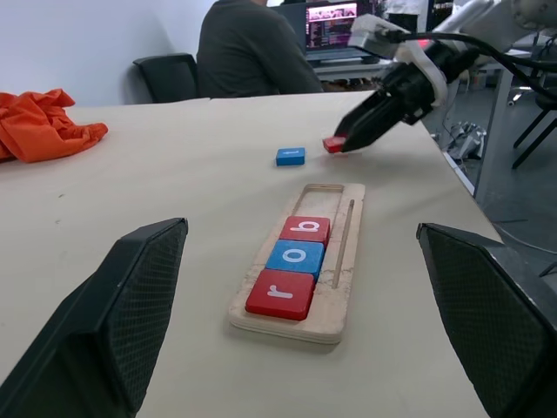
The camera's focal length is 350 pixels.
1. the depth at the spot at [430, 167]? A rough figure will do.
Depth: 31 centimeters.
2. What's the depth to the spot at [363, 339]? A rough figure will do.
About 15 centimeters from the camera.
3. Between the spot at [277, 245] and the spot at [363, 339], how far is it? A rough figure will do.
roughly 8 centimeters
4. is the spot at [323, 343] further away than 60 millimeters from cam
Yes.
